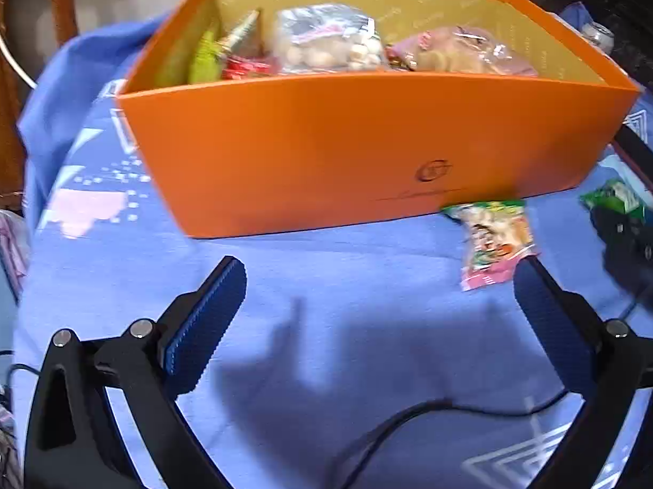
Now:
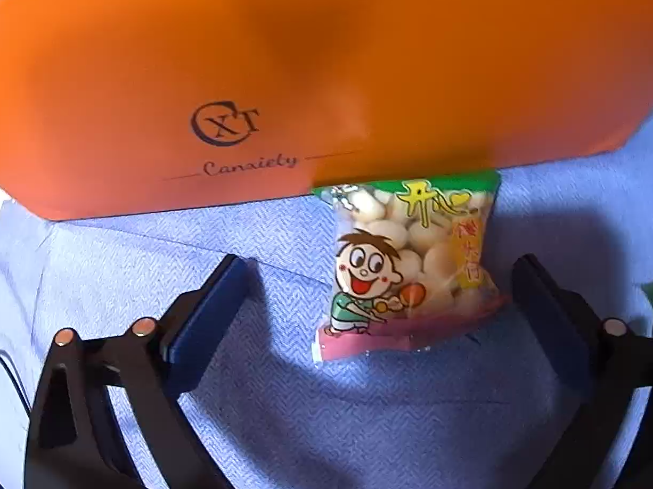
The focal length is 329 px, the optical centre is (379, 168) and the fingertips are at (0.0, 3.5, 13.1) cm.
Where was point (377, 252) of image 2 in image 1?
[485, 233]
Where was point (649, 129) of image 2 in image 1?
[595, 174]
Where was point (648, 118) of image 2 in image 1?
[594, 168]
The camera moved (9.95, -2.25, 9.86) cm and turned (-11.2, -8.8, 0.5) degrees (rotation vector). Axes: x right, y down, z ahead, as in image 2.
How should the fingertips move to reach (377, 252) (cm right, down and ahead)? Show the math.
Match in image 1: (485, 233)
Lens distortion: small
Without the rotation = (485, 233) rotated by (11.2, 8.8, -0.5) degrees = (542, 169)
Parallax in x = 542 - 377 = 165 px
Pixels from centre = 542 - 379 = 163 px
Depth = (focal length * move right - pixels from centre * move ahead) / parallax = (329 * 9.95 - 163 * 9.86) / 165 = (3273.55 - 1607.18) / 165 = 1666.37 / 165 = 10.1 cm
Right of the camera = (x - centre x) * depth / focal length = (377 - 379) * 10.1 / 329 = -0.1 cm
Down from the camera = (y - centre y) * depth / focal length = (252 - 168) * 10.1 / 329 = 2.6 cm
From the fingertips = (right, down, depth) - fingertips = (-0.1, 2.6, 10.1) - (0.0, 3.5, 13.1) = (-0.1, -0.9, -3.0) cm
Is that point where the fingertips would close? maybe
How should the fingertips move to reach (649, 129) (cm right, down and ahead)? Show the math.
Match in image 1: (595, 174)
Lens distortion: too large to triangulate
Depth by eye ≈ 13.6 cm
Right of the camera ≈ 15.0 cm
Down from the camera ≈ -2.2 cm
From the fingertips = (right, down, depth) - fingertips = (15.0, -2.2, 13.6) - (0.0, 3.5, 13.1) = (15.0, -5.7, 0.5) cm
Is that point where the fingertips would close? no
